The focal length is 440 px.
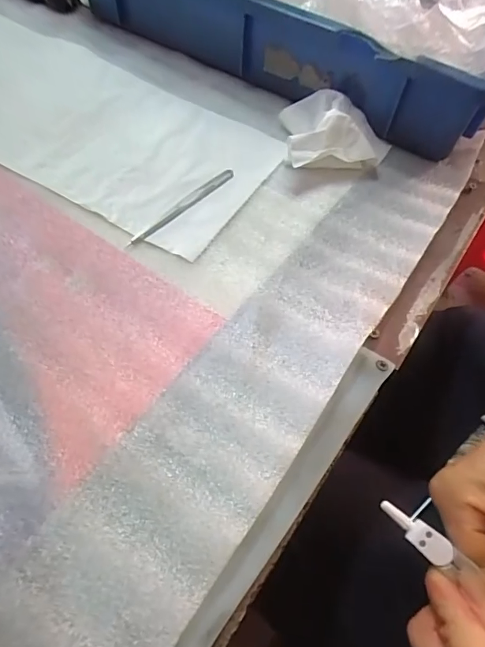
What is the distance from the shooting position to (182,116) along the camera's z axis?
1.285ft

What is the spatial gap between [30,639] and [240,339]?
170mm

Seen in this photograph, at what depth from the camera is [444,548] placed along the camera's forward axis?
239 millimetres

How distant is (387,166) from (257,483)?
0.285 metres

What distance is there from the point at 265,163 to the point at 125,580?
30.4 cm

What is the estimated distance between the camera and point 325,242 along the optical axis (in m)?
0.319

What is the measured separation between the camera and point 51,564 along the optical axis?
0.199m

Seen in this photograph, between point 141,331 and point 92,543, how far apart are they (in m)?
0.117

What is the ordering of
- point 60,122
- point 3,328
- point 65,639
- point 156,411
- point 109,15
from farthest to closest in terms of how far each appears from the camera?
point 109,15 → point 60,122 → point 3,328 → point 156,411 → point 65,639

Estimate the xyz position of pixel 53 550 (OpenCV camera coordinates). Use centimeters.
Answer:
(-8.6, 10.3, 20.2)

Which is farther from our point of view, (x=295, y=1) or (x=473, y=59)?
(x=295, y=1)

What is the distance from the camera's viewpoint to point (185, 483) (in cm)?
21.8

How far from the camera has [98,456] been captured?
0.225m

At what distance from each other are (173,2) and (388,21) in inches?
8.39

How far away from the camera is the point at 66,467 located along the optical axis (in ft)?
0.734

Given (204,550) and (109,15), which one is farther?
(109,15)

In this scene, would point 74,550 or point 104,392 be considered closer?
point 74,550

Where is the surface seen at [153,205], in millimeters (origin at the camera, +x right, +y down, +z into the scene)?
(-67, -88, 333)

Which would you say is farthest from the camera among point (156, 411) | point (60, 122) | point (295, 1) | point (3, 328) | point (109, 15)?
point (295, 1)

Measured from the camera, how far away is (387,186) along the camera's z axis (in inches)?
14.03

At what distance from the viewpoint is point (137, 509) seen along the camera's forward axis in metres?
0.211

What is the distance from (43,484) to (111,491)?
0.116ft

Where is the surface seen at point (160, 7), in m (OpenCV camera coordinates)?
(-0.077, -0.299, 0.419)
